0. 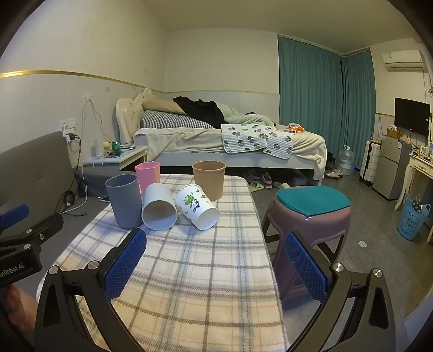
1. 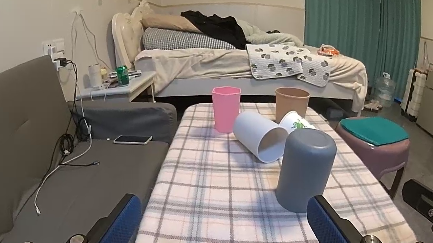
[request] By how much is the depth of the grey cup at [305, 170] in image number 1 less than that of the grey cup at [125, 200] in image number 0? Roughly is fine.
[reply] 5 centimeters
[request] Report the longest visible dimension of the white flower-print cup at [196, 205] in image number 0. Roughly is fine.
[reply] 10 centimeters
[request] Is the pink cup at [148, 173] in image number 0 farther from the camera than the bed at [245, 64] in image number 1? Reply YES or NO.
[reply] NO
